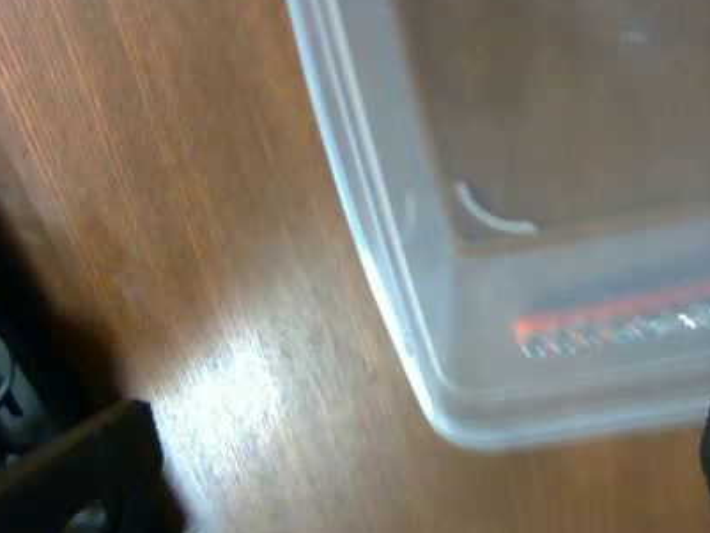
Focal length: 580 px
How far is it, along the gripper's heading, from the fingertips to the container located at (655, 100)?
About 15.6 centimetres.
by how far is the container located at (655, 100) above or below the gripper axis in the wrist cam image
1.6 centimetres up.
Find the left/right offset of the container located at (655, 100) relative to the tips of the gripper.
8.8 centimetres right.
